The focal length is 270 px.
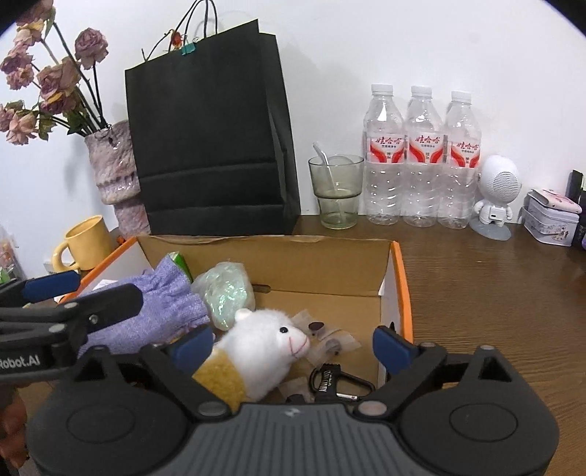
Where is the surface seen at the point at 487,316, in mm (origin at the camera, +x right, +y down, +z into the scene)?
(210, 57, 238)

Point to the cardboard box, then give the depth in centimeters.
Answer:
[401,286], 19.1 centimeters

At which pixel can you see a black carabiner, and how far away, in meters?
(333,380), 0.200 meters

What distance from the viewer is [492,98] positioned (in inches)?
11.81

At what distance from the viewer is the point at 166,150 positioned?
1.197 feet

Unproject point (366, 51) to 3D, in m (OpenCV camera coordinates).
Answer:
(0.113, -0.333, 0.321)

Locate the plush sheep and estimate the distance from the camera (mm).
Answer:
(264,348), 188 mm

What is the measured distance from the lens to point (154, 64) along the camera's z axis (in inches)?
11.54

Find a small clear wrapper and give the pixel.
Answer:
[330,339]

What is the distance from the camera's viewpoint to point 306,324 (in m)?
0.262

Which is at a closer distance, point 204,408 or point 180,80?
point 204,408

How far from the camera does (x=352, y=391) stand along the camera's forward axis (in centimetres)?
19.4

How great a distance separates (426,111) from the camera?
32.6 centimetres

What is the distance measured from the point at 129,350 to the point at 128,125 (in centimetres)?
42.3

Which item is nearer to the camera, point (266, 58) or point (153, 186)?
point (266, 58)

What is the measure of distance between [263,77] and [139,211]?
13.86 inches

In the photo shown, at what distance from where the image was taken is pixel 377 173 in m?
0.384

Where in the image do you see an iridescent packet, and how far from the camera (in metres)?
(225, 291), 0.240 metres

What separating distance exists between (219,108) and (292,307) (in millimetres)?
276

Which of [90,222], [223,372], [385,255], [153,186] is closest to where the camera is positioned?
[223,372]

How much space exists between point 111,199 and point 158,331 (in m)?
0.382

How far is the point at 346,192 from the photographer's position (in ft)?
1.306
